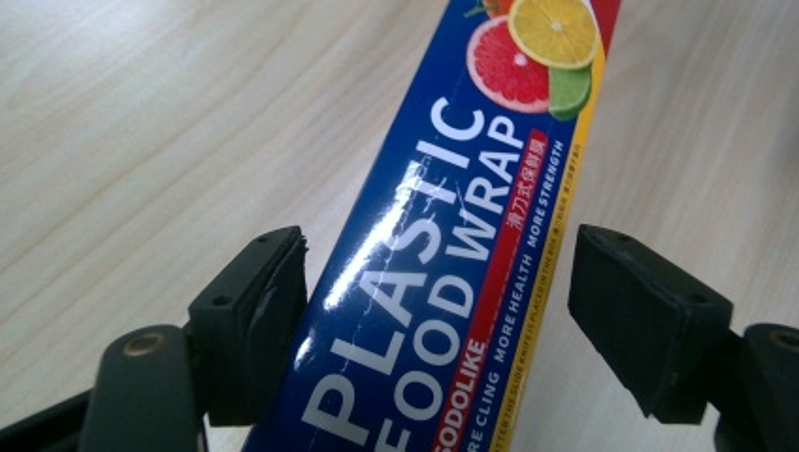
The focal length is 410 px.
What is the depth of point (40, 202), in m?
0.138
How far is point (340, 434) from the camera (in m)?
0.076
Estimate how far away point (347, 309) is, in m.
0.080
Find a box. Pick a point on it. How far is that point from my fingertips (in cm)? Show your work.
Where the fingertips would meet: at (436, 249), depth ≈ 11.2 cm
Box: at (415, 343), depth ≈ 7.9 cm
Ahead = object depth - fingertip depth = 7.9 - 11.2 = -3.3 cm
Right of the fingertips ≈ -0.7 cm
Down from the fingertips ≈ 1.6 cm
Distance = √(ahead² + right² + down²) = √((-3.3)² + (-0.7)² + 1.6²) = 3.7 cm
